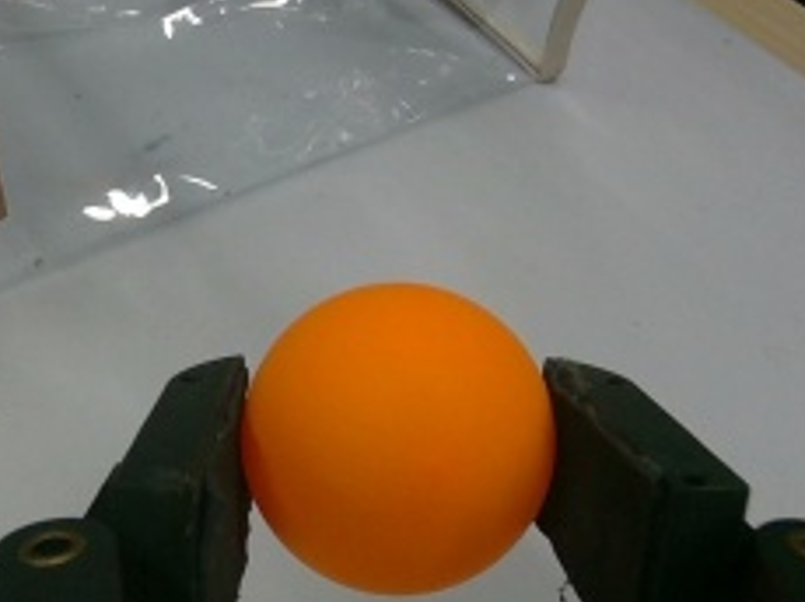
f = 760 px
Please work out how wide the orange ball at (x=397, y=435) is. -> 0.033 m
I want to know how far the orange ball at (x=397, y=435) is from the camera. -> 0.070 m
